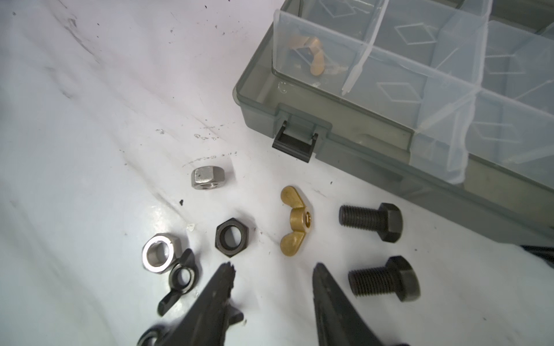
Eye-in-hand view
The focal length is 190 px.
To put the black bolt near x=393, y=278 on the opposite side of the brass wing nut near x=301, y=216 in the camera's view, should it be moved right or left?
left
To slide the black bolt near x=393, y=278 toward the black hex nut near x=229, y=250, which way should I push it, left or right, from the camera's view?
left
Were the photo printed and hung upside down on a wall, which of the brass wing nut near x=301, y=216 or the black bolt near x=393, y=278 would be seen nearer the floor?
the brass wing nut
